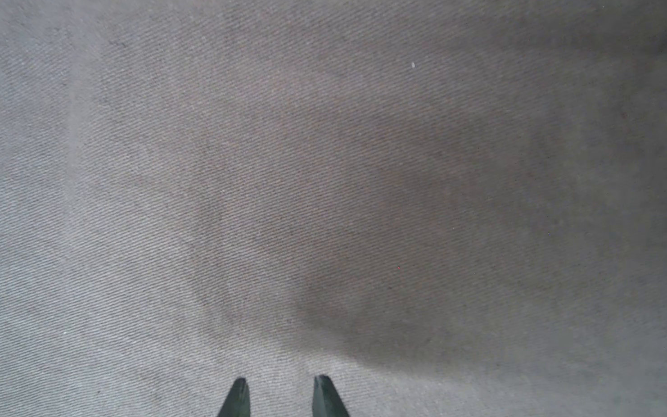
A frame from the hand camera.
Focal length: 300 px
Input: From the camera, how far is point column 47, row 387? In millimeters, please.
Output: Somewhere near 115 mm.
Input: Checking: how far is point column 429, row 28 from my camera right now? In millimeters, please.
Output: Maybe 120 mm.
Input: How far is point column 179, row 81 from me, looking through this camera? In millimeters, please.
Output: Looks like 114 mm.
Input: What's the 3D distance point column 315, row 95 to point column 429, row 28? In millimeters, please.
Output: It's about 46 mm.
